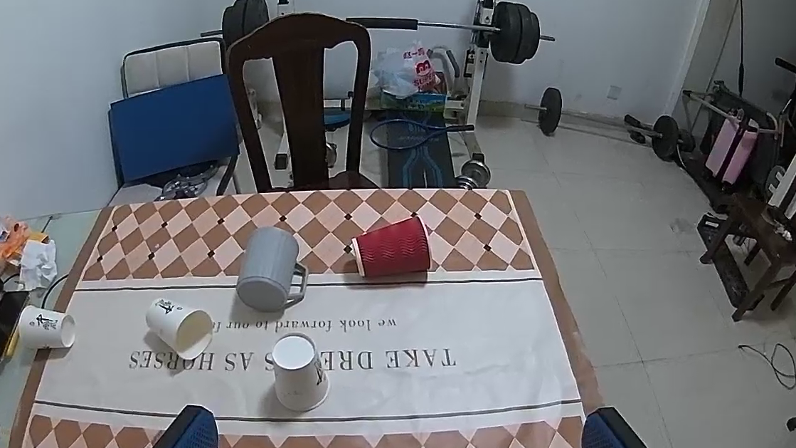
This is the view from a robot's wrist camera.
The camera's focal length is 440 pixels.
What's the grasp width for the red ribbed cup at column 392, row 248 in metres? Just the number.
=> 0.073
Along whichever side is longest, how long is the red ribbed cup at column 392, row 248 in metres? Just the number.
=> 0.110
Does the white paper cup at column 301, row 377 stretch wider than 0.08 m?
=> nope
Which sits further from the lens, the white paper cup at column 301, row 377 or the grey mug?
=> grey mug
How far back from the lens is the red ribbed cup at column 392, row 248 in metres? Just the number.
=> 0.644
